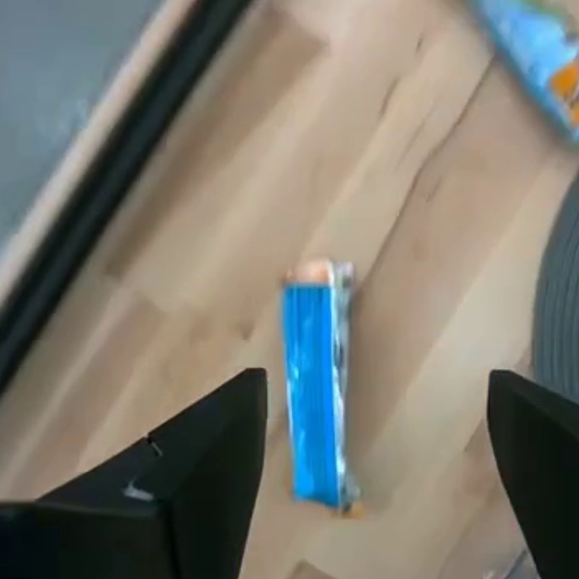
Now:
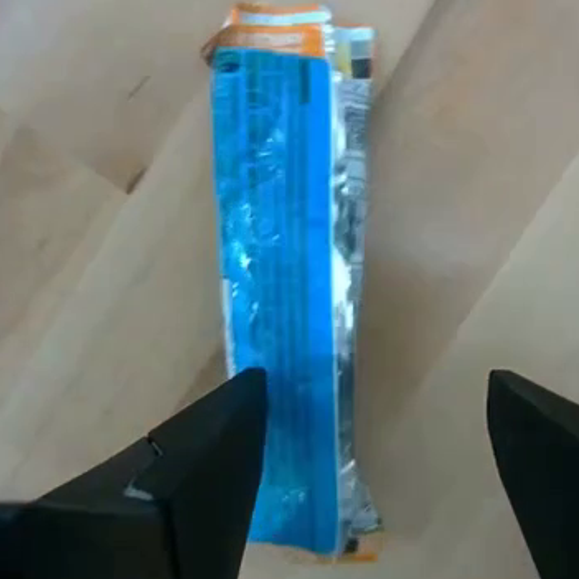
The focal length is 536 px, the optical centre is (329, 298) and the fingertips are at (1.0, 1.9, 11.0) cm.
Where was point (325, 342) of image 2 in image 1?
[330, 409]
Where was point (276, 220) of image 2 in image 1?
[309, 355]
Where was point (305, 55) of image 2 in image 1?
[321, 282]
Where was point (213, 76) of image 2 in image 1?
[283, 294]
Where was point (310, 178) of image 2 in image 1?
[323, 337]
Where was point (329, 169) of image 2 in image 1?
[330, 331]
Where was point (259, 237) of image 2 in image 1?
[302, 363]
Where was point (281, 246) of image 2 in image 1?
[310, 367]
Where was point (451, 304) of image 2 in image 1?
[391, 393]
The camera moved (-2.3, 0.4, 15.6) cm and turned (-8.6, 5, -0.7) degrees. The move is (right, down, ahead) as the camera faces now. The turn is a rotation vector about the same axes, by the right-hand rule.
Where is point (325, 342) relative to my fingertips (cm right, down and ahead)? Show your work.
Match in image 1: (330, 409)
Lens distortion: small
With the camera's turn undone = (330, 409) rotated by (8.6, -5, 0.7) degrees = (283, 327)
Shift in x = 283 - 325 = -42 px
Pixels from centre = 283 - 329 = -46 px
Depth = (focal length * move right - pixels from centre * move ahead) / shift = (536 * (-2.3) - (-46) * 15.6) / (-42) = (-1232.8 - (-717.6)) / (-42) = -515.2 / (-42) = 12.3 cm
Right of the camera = (x - centre x) * depth / focal length = (325 - 329) * 12.3 / 536 = -0.1 cm
Down from the camera = (y - centre y) * depth / focal length = (342 - 298) * 12.3 / 536 = 1.0 cm
Offset = (right, down, depth) - fingertips = (-0.1, 1.0, 12.3) - (1.0, 1.9, 11.0) = (-1.1, -0.9, 1.3) cm
If I closed now, would that point be between the fingertips? maybe
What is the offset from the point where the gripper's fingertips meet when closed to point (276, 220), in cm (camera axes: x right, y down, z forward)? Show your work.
Match in image 1: (309, 355)
Lens distortion: small
With the camera's turn undone = (309, 355) rotated by (8.6, -5, 0.7) degrees = (262, 274)
Shift in y = 274 - 220 = 54 px
Pixels from centre = 274 - 298 = -24 px
Depth = (focal length * move down - pixels from centre * move ahead) / shift = (536 * 0.4 - (-24) * 15.6) / 54 = (214.4 - (-374.4)) / 54 = 588.8 / 54 = 10.9 cm
Right of the camera = (x - centre x) * depth / focal length = (276 - 329) * 10.9 / 536 = -1.1 cm
Down from the camera = (y - centre y) * depth / focal length = (220 - 298) * 10.9 / 536 = -1.6 cm
Offset = (right, down, depth) - fingertips = (-1.1, -1.6, 10.9) - (1.0, 1.9, 11.0) = (-2.1, -3.5, -0.1) cm
If I closed now, would that point be between the fingertips? no
